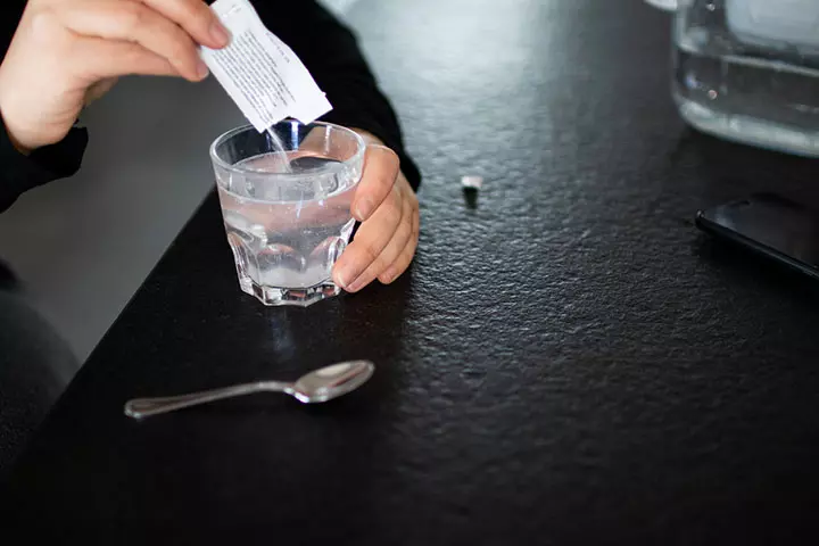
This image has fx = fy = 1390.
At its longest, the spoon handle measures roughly 84 mm.
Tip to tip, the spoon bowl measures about 45 mm.
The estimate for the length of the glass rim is 87 mm.
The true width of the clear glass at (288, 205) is 74 mm.
